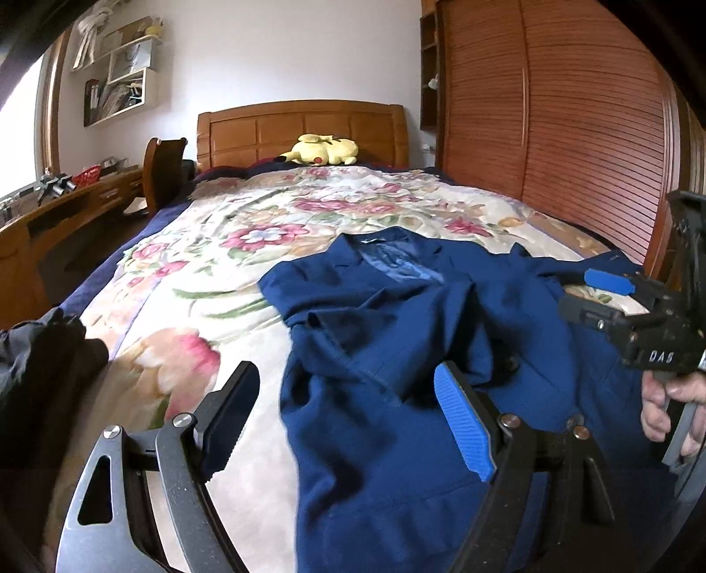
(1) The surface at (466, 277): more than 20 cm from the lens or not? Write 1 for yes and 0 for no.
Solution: 1
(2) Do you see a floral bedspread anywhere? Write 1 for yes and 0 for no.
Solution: 1
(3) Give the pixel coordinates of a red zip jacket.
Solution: No red zip jacket in this image.
